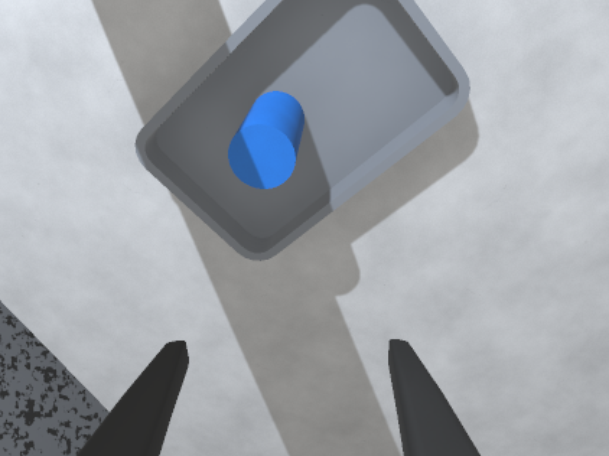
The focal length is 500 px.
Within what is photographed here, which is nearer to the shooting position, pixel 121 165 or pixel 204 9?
pixel 204 9

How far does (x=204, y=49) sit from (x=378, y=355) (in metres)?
0.292

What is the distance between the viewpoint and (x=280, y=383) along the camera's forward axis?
1.558 feet

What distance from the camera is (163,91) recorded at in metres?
0.351

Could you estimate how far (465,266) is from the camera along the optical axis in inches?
15.79

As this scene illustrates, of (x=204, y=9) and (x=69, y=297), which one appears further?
(x=69, y=297)

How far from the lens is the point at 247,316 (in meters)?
0.440

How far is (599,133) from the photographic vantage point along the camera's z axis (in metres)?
0.344

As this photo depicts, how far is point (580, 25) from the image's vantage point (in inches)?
12.35

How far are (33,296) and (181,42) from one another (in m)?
0.264

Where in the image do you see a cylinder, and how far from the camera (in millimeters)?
[267,140], 279 millimeters

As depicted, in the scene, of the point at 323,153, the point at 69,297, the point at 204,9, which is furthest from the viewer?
the point at 69,297

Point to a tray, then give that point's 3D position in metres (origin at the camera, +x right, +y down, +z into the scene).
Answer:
(338, 87), at (0.023, -0.094, 0.339)

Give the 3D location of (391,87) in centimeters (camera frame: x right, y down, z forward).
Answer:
(5.8, -9.4, 33.6)

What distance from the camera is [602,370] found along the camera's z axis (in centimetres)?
44.2

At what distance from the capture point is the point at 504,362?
0.446m

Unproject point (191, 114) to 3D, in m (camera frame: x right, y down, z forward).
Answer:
(-0.079, -0.079, 0.355)

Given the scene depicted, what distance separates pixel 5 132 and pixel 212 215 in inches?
6.46

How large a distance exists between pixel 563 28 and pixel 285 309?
0.291 m
